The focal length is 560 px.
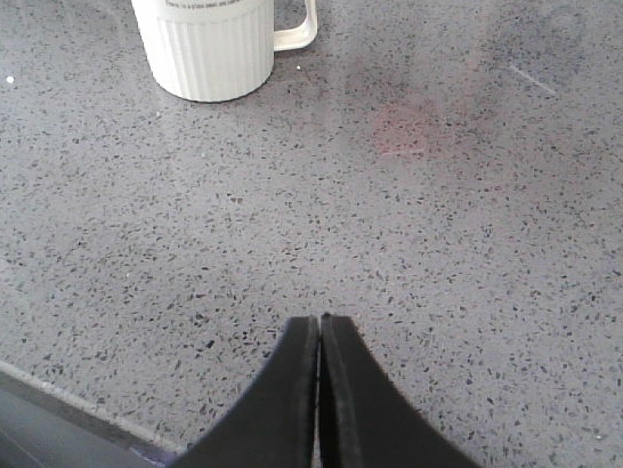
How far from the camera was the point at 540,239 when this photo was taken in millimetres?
276

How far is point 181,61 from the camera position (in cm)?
30.9

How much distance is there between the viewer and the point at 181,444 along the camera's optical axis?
0.694ft

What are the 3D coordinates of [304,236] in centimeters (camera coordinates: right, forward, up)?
(-0.4, 27.3, -0.1)

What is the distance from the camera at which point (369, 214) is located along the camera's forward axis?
0.284 metres

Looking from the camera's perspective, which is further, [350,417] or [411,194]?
[411,194]

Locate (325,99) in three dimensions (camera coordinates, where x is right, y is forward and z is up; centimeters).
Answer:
(0.9, 33.6, 8.1)

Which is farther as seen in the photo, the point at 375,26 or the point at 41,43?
the point at 375,26

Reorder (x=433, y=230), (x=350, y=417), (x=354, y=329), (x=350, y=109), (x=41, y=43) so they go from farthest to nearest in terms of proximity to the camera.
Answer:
1. (x=41, y=43)
2. (x=350, y=109)
3. (x=433, y=230)
4. (x=354, y=329)
5. (x=350, y=417)

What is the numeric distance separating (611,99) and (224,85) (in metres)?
0.236

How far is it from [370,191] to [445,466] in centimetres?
23.4

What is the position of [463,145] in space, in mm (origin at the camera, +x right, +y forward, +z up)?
(86, 317, 50)

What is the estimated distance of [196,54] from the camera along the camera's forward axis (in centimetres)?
30.4

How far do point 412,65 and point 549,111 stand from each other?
89mm

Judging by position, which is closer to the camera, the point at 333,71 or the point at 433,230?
the point at 433,230

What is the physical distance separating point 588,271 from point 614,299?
0.017 metres

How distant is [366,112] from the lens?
33.1 centimetres

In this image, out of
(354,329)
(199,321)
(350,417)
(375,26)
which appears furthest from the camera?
(375,26)

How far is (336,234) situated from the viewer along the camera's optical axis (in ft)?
0.902

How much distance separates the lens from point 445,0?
0.409m

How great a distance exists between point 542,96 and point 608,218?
0.098 metres

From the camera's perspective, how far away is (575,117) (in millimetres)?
334

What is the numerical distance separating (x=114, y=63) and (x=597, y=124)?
0.960 feet
